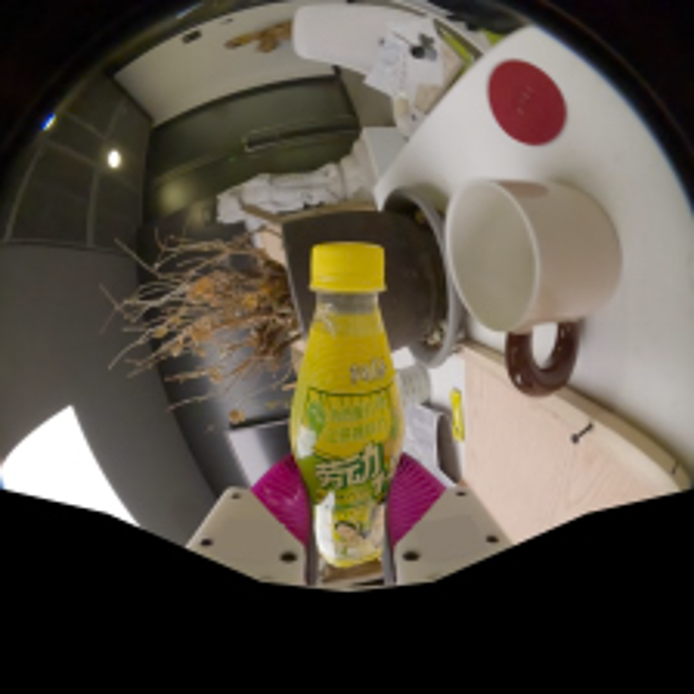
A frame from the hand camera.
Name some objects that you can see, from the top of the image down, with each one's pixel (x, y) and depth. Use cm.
white mug: [518, 255]; 16.0 cm
dark gray bucket: [419, 314]; 32.8 cm

